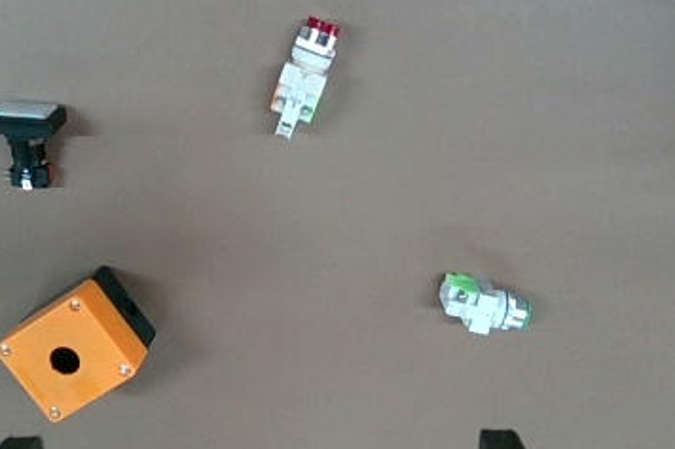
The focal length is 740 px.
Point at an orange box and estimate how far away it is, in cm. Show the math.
Location: (86, 343)
Opposite edges: (24, 387), (137, 307)
Size in pixels = √((137 − 24)² + (387 − 307)²) = 138 px
Real size ≈ 9.6 cm
Depth = focal length × real size ÷ size in pixels = 740 × 9.6 ÷ 138 = 51.5 cm
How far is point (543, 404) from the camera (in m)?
0.581
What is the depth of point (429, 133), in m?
0.533
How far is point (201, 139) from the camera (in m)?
0.539
